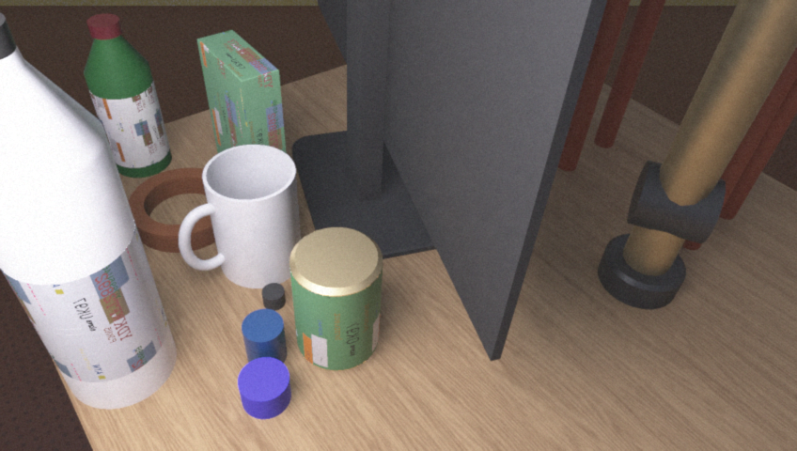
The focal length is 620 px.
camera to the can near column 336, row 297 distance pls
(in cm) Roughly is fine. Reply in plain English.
Seen from the camera, the can near column 336, row 297 lies at a depth of 47 cm.
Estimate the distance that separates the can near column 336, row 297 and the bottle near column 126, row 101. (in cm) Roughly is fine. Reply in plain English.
The distance of the can near column 336, row 297 from the bottle near column 126, row 101 is about 35 cm.
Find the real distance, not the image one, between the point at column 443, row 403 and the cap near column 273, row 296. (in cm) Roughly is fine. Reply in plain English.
A string stretched from the point at column 443, row 403 to the cap near column 273, row 296 would measure 18 cm.
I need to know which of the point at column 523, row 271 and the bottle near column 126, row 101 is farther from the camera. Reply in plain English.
As for the point at column 523, row 271 and the bottle near column 126, row 101, the farther away is the bottle near column 126, row 101.
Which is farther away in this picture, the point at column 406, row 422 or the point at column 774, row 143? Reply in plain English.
Seen from the camera, of the point at column 406, row 422 and the point at column 774, row 143 the further one is the point at column 774, row 143.
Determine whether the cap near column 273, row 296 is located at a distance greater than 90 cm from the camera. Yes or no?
no
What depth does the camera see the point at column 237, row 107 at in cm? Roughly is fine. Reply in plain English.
Along the camera's viewing axis, the point at column 237, row 107 is 58 cm out.
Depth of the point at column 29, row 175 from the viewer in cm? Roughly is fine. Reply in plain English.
From the viewpoint of this photo, the point at column 29, row 175 is 35 cm away.
